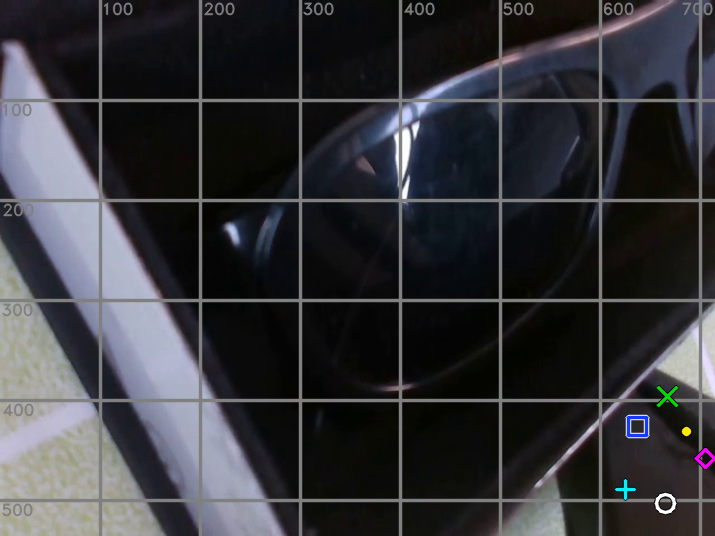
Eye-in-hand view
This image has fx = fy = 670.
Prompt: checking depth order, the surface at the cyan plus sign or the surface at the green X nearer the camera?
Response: The surface at the cyan plus sign.

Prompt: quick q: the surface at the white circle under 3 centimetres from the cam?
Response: No.

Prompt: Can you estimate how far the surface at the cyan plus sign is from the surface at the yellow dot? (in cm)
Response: 1.9 centimetres.

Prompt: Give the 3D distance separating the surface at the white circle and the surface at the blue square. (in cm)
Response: 1.9 centimetres.

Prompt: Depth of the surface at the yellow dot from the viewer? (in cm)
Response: 8.9 centimetres.

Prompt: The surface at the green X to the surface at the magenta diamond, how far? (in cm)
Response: 1.6 centimetres.

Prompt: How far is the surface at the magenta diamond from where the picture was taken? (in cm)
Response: 8.3 centimetres.

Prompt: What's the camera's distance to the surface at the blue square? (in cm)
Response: 9.1 centimetres.

